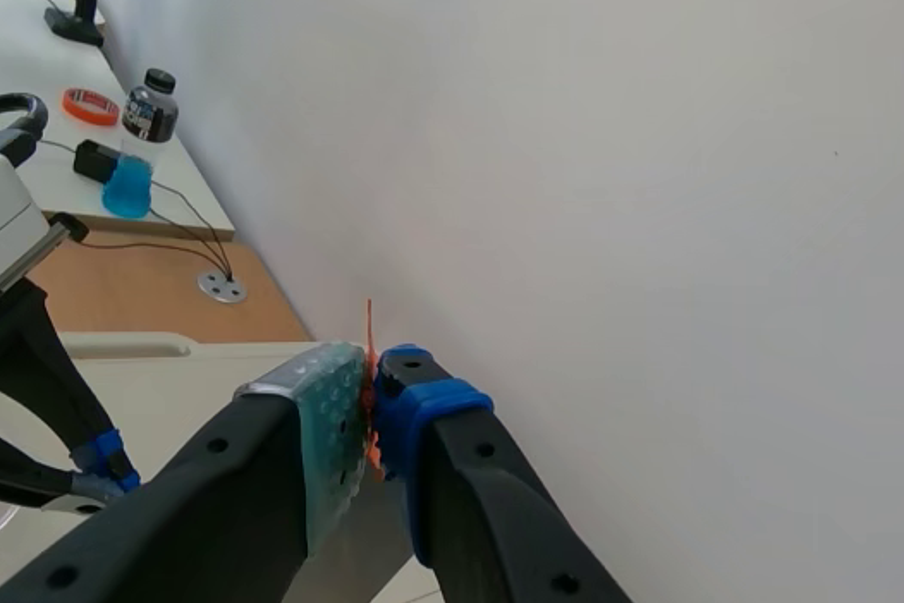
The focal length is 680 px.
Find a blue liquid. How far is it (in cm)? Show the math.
Position in the image: (126, 194)
Endpoints: (126, 157), (126, 217)
Size in the image = 217 − 157 = 60 px
True size ≈ 8.9 cm
Distance from the camera = focal length × true size ÷ size in the image = 680 × 8.9 ÷ 60 = 100.9 cm
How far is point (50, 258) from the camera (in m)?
0.885
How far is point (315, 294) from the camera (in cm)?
103.1
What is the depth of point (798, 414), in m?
0.563
